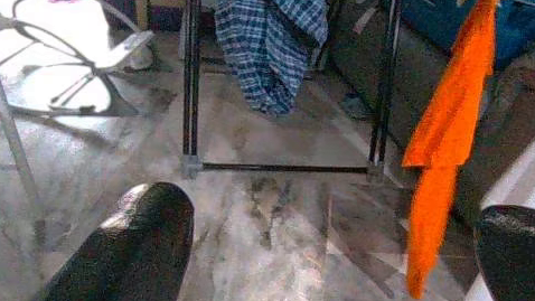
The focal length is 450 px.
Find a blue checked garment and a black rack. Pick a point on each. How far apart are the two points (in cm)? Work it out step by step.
Blue checked garment: at (270, 17), depth ≈ 67.0 cm
Black rack: at (195, 163), depth ≈ 118.5 cm
Offset across the image ≈ 30.2 cm
Depth offset = 118.5 - 67.0 = 51.5 cm
Distance = sqrt(offset across the image^2 + depth offset^2) = sqrt(30.2^2 + 51.5^2) = 59.7 cm
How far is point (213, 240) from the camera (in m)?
1.055
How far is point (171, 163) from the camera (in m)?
1.242
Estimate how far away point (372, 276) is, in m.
1.067
